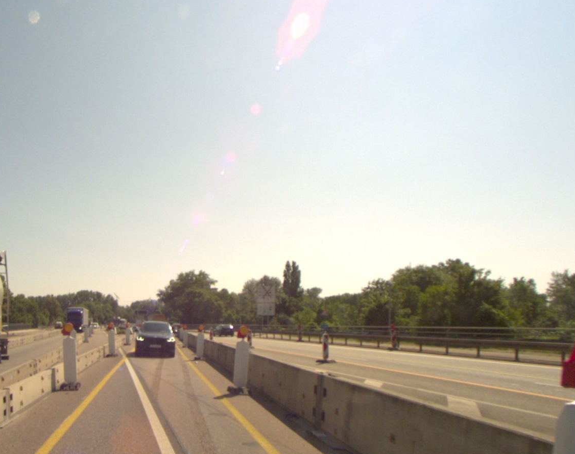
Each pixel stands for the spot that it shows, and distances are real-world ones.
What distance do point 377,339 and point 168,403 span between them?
28.8m

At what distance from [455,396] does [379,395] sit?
174cm

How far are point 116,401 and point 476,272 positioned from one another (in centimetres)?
2962

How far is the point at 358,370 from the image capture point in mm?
17780

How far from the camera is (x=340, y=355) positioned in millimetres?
24494

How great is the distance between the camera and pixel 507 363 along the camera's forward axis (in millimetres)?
20940

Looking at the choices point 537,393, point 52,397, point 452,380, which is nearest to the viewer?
point 52,397

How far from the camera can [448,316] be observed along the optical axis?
3473 cm

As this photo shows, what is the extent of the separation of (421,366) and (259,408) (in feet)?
39.5

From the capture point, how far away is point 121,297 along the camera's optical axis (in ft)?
241

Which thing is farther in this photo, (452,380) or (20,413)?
(452,380)

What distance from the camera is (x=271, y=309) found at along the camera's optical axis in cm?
6202

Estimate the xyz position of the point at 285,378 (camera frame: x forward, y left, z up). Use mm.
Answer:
(8814, 45, -2825)

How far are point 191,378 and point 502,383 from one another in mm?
8705

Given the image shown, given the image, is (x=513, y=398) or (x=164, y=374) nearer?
(x=513, y=398)

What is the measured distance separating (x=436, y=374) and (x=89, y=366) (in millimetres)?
11585

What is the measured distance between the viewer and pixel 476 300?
108 ft

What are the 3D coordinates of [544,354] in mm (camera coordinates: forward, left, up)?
(24229, -10786, -5919)

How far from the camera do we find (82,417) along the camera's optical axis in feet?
23.3

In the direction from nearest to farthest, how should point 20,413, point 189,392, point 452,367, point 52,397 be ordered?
1. point 20,413
2. point 52,397
3. point 189,392
4. point 452,367

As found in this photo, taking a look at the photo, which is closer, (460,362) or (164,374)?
(164,374)

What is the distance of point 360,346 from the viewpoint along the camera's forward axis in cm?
3160

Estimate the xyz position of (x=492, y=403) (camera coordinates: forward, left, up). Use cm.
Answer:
(1161, -435, -399)
